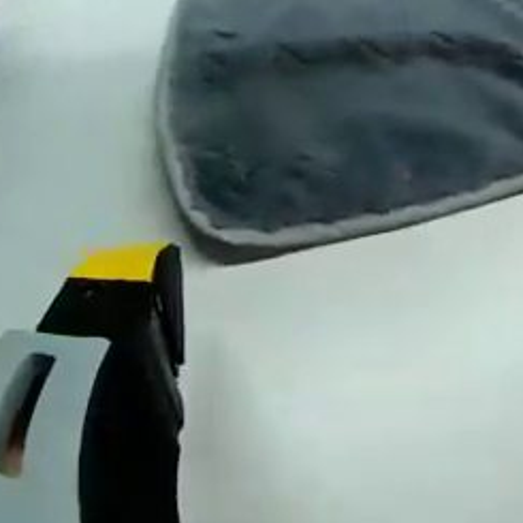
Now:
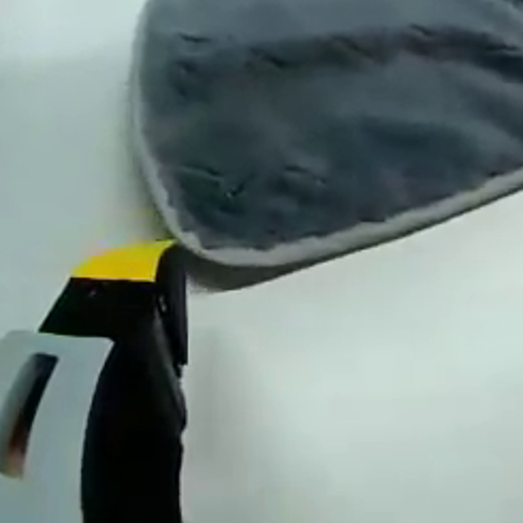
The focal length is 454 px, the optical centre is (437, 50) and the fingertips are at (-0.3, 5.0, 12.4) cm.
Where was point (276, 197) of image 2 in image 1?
[286, 182]
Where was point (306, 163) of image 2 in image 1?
[318, 154]
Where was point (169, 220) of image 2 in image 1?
[182, 200]
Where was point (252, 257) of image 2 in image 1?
[258, 238]
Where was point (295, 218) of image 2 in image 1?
[303, 204]
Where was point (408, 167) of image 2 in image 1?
[416, 164]
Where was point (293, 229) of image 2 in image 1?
[299, 214]
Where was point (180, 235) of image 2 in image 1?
[190, 214]
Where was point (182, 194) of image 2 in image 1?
[197, 176]
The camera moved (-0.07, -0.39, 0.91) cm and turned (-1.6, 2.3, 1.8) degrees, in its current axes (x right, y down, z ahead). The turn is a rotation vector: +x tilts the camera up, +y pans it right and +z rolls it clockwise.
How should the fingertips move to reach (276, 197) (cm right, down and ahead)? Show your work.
Match in image 1: (286, 182)
Lens distortion: too large to triangulate
Depth by eye ≈ 16.7 cm
Right of the camera ≈ -6.5 cm
Down from the camera ≈ 5.9 cm
Offset = (right, down, depth) − fingertips = (-6.5, 5.9, 16.7) − (-0.3, 5.0, 12.4) = (-6.2, 0.9, 4.3) cm
Would closing now pinch that exact spot? no
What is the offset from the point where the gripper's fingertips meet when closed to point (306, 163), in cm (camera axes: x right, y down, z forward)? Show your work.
Match in image 1: (318, 154)
Lens distortion: too large to triangulate
Depth by eye ≈ 18.7 cm
Right of the camera ≈ -5.7 cm
Down from the camera ≈ 4.9 cm
Offset = (right, down, depth) − fingertips = (-5.7, 4.9, 18.7) − (-0.3, 5.0, 12.4) = (-5.4, -0.1, 6.3) cm
Would closing now pinch that exact spot? no
